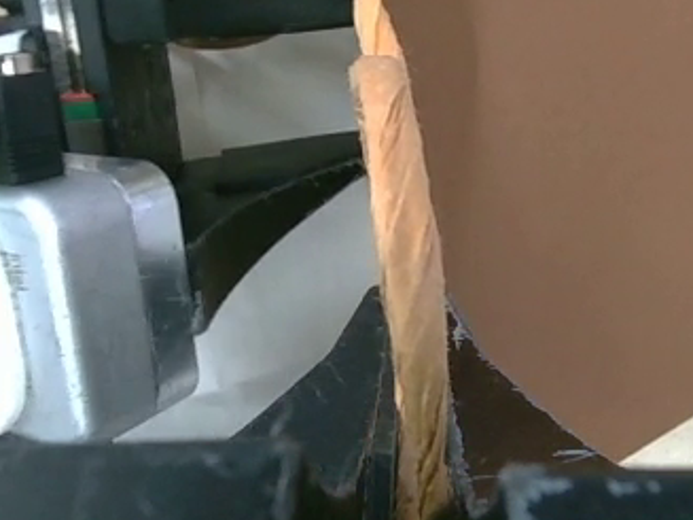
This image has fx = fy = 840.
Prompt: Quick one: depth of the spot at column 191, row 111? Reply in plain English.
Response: 26.1 cm or so.

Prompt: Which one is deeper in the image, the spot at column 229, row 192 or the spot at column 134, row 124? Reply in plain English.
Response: The spot at column 229, row 192 is more distant.

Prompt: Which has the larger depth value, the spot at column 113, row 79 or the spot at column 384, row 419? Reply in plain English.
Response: The spot at column 113, row 79.

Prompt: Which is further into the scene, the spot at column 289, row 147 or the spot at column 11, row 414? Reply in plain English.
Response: My answer is the spot at column 289, row 147.

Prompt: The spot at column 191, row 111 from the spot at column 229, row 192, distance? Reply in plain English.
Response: Roughly 4.9 cm.

